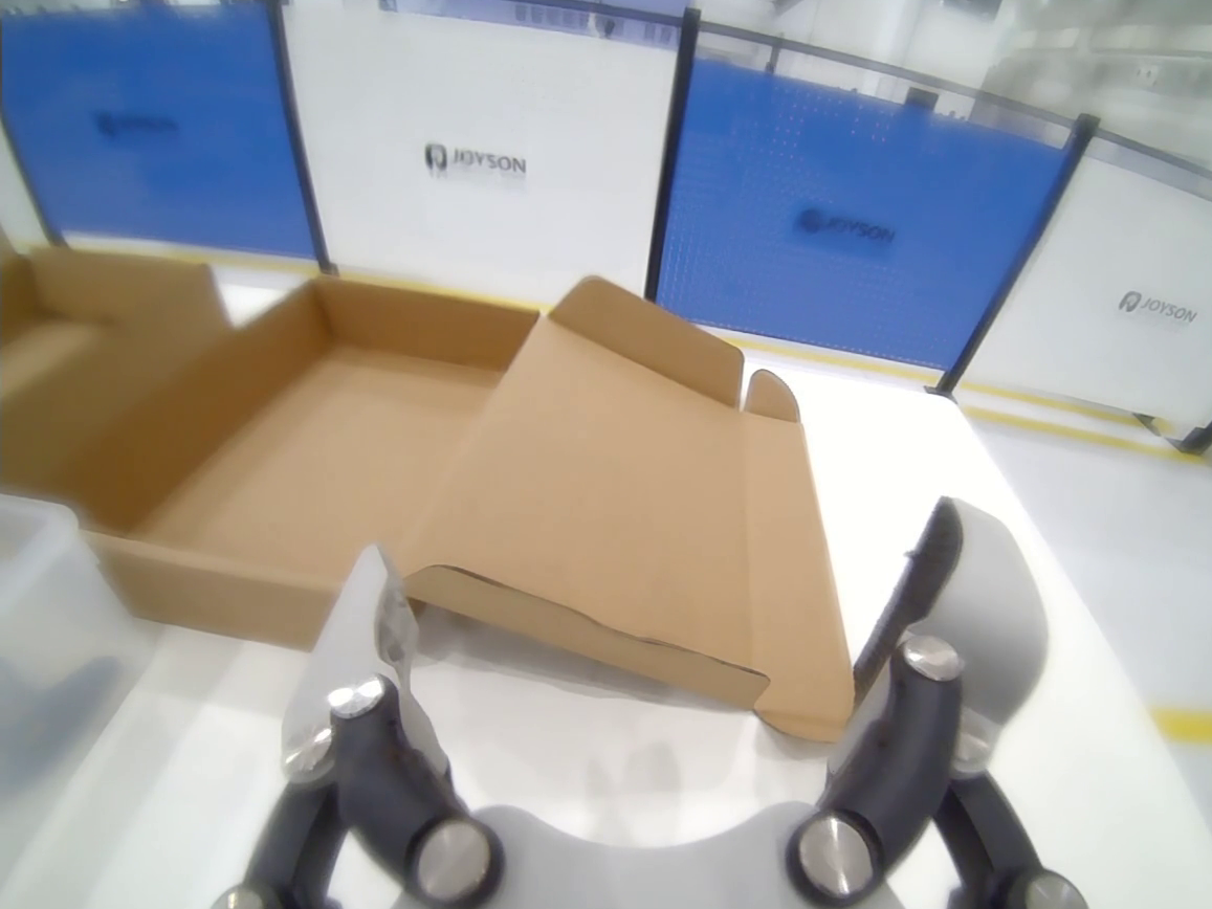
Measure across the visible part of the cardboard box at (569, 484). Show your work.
Real size ≈ 48.6 cm
Edges: (134, 407), (821, 529)
Size in the image = √((821 - 134)² + (529 - 407)²) = 698 px
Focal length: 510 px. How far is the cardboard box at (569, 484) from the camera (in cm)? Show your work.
Depth = focal length × real size / size in the image = 510 × 48.6 / 698 = 35.5 cm
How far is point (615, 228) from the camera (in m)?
2.057
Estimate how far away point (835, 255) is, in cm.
209.3
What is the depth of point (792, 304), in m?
2.251
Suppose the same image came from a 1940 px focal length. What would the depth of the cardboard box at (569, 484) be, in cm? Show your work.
Depth = focal length × real size / size in the image = 1940 × 48.6 / 698 = 135.1 cm
